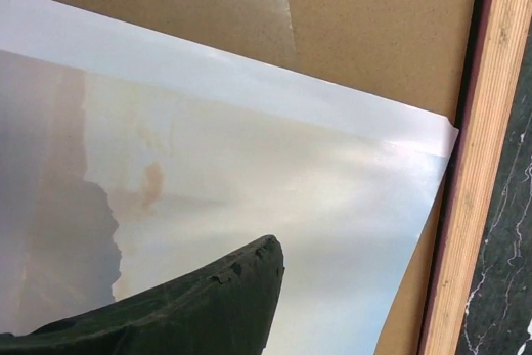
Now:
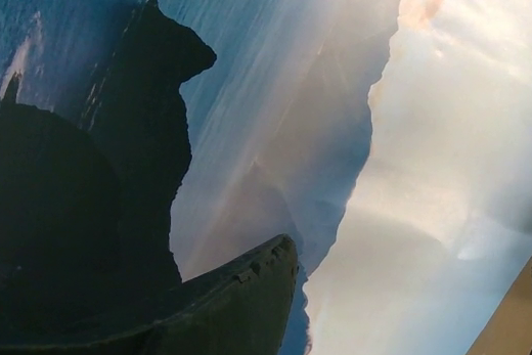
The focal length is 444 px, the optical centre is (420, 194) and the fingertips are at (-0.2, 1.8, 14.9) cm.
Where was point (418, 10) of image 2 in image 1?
[136, 198]
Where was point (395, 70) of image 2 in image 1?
[134, 262]
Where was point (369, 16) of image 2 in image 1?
[73, 224]
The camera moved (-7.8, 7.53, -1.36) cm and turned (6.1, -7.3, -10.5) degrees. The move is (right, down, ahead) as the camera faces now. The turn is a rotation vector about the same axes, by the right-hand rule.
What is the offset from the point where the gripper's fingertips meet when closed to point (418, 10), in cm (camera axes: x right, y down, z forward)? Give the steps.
Same point in image 1: (136, 198)
Lens distortion: small
Without the rotation = (136, 198) rotated by (-6.1, 7.3, 10.5) degrees = (209, 200)
Shift in x = 209 - 418 = -209 px
Pixels from centre = 209 - 420 = -211 px
Depth = (focal length × move right - pixels from centre × move ahead) / shift = (444 × (-7.8) - (-211) × (-1.36)) / (-209) = (-3463.2 - 286.96) / (-209) = -3750.16 / (-209) = 17.9 cm
Right of the camera = (x - centre x) × depth / focal length = (418 - 420) × 17.9 / 444 = -0.1 cm
Down from the camera = (y - centre y) × depth / focal length = (10 - 194) × 17.9 / 444 = -7.4 cm
From the fingertips = (right, down, depth) - fingertips = (-0.1, -7.4, 17.9) - (-0.2, 1.8, 14.9) = (0.1, -9.2, 3.0) cm
Is that point where the fingertips would close? no
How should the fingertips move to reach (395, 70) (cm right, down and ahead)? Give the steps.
Same point in image 1: (134, 262)
Lens distortion: small
Without the rotation = (134, 262) rotated by (-6.1, 7.3, 10.5) degrees = (193, 259)
Shift in x = 193 - 395 = -202 px
Pixels from centre = 193 - 420 = -227 px
Depth = (focal length × move right - pixels from centre × move ahead) / shift = (444 × (-7.8) - (-227) × (-1.36)) / (-202) = (-3463.2 - 308.72) / (-202) = -3771.92 / (-202) = 18.7 cm
Right of the camera = (x - centre x) × depth / focal length = (395 - 420) × 18.7 / 444 = -1.1 cm
Down from the camera = (y - centre y) × depth / focal length = (70 - 194) × 18.7 / 444 = -5.2 cm
From the fingertips = (right, down, depth) - fingertips = (-1.1, -5.2, 18.7) - (-0.2, 1.8, 14.9) = (-0.9, -7.0, 3.8) cm
Is that point where the fingertips would close? no
